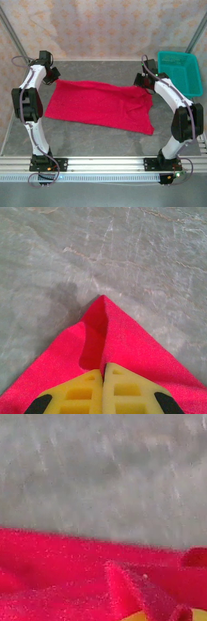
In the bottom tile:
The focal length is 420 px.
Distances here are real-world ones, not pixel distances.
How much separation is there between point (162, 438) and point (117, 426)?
0.104 feet

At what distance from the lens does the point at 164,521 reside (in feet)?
0.80

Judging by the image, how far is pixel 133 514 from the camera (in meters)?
0.25

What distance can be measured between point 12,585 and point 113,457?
96 mm

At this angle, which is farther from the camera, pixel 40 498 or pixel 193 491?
pixel 40 498

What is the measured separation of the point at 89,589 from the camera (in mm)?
233

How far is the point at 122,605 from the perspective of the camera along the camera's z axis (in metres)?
0.11

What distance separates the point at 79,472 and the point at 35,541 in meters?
0.05

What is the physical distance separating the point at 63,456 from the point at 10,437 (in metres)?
0.04

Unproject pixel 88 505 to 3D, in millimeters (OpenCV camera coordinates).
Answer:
(-9, -8, 267)

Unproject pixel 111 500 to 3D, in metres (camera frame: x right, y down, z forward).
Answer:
(0.005, -0.010, 0.260)

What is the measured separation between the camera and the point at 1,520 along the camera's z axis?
0.964 feet

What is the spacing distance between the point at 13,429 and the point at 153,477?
0.351 feet

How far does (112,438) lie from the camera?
26.1cm

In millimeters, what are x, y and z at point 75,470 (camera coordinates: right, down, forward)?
(-17, -31, 271)

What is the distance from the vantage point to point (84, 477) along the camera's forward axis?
0.27 meters

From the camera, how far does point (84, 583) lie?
0.24m

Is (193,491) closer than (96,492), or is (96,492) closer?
(193,491)

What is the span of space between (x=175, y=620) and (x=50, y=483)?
20.6 centimetres

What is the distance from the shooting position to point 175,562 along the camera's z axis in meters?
0.23
